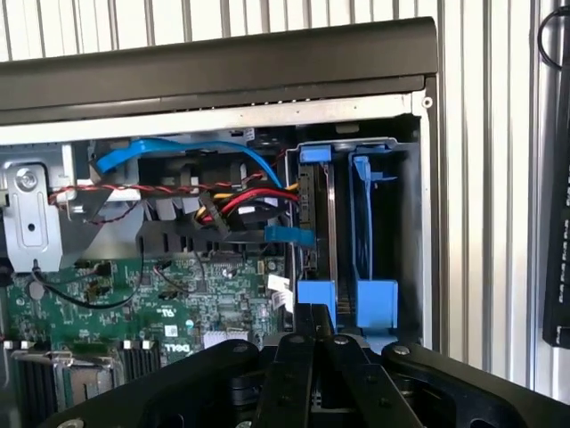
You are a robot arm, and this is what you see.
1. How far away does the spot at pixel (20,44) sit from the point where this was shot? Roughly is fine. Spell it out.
Thirty-eight centimetres.
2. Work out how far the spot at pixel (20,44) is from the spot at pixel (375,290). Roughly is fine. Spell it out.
Forty-five centimetres.
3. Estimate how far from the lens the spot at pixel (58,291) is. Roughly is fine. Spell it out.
Thirty-seven centimetres.
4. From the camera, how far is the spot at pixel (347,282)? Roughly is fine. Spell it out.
Twenty-one centimetres.
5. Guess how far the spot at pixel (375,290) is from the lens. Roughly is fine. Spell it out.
Nineteen centimetres.
